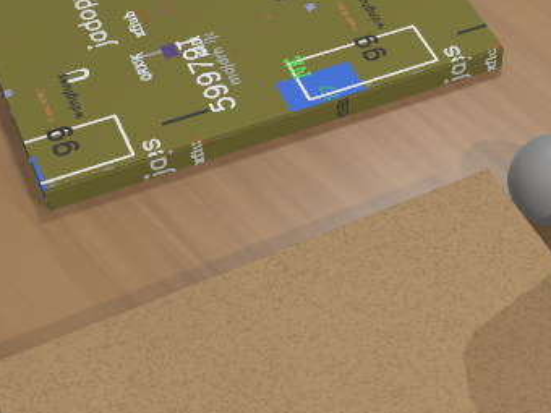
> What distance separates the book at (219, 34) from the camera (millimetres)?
623 mm
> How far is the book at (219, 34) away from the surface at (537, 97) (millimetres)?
155 mm
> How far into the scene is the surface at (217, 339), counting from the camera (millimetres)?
488 mm
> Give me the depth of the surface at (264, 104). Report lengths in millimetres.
591 mm
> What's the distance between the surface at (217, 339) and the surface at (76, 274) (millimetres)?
88 mm
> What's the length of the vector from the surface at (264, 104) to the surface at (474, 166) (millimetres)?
100 mm
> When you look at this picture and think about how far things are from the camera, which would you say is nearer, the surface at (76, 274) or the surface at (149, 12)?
the surface at (76, 274)
